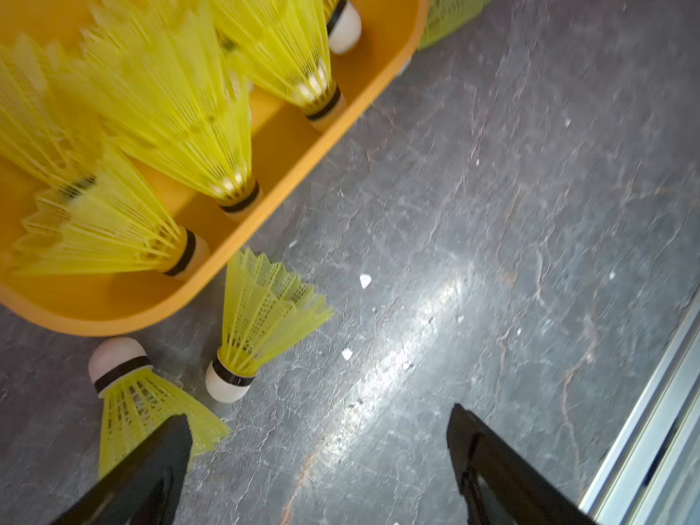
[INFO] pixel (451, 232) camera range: 23.1cm
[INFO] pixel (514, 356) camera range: 24.0cm
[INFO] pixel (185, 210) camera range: 17.4cm
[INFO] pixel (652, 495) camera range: 26.8cm
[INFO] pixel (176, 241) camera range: 14.5cm
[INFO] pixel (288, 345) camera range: 16.2cm
